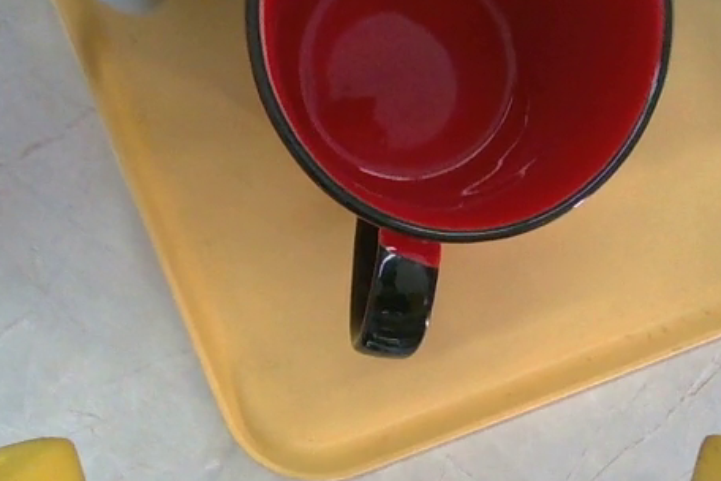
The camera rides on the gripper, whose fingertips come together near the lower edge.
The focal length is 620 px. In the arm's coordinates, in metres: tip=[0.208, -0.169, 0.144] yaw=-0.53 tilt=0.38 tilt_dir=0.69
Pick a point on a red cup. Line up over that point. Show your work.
Red cup: pixel (462, 34)
Going straight down, the gripper lands at: (334, 300)
Offset right in the picture ~ 0.042 m
Offset up in the picture ~ 0.088 m
Picture right, in the arm's axes = (cos(yaw), sin(yaw)) = (cos(-0.53), sin(-0.53)) = (0.863, -0.506)
Picture up, in the arm's axes = (-sin(yaw), cos(yaw)) = (0.506, 0.863)
Move = offset right * picture right + offset up * picture up = 0.042 * (0.863, -0.506) + 0.088 * (0.506, 0.863) = (0.081, 0.055) m
Target = tip + move = (0.208, -0.169) + (0.081, 0.055) = (0.289, -0.114) m
Length of the move = sqrt(0.081**2 + 0.055**2) = 0.098 m
Lined up already (within 0.02 m)? 0.098 >= 0.02, so no
